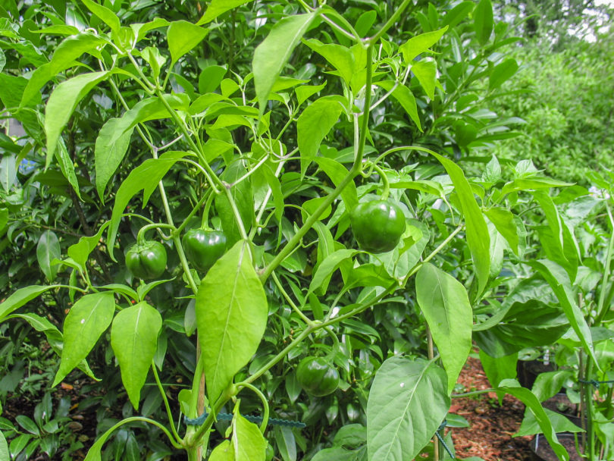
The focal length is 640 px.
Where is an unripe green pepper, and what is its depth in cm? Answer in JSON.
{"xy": [377, 225], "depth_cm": 41.8}
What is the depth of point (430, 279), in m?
0.460
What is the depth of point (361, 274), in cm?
52.9
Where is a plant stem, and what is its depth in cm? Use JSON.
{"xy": [166, 402], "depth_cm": 50.9}
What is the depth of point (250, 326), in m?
0.366
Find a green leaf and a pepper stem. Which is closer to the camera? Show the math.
Green leaf: at (229, 316), depth ≈ 36.9 cm
Pepper stem: at (383, 182), depth ≈ 46.4 cm
Depths: 36.9 < 46.4
Closer to the camera: green leaf
